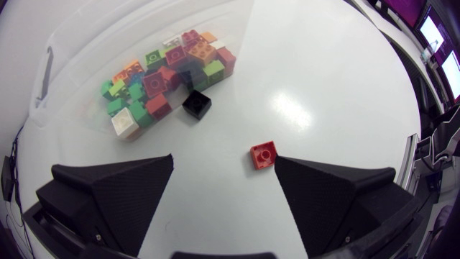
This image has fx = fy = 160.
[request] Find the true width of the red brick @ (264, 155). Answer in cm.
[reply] I'd put it at 3.6 cm.
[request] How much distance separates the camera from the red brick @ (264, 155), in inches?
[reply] 8.6 in, roughly.
